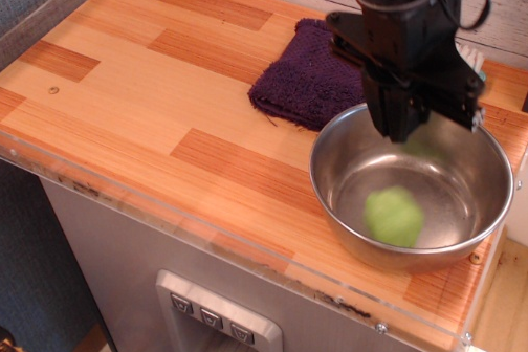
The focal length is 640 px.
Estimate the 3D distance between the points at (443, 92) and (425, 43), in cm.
2.9
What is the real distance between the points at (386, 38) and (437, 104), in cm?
4.6
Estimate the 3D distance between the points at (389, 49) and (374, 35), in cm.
1.1
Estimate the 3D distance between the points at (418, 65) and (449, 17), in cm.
3.1
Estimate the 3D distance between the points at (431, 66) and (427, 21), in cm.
2.3
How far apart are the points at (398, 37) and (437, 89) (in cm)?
4.4
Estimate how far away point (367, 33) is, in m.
0.330
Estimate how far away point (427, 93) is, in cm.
33.6
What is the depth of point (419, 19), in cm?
30.9
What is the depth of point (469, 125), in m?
0.324
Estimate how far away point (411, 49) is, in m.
0.318
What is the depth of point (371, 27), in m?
0.324
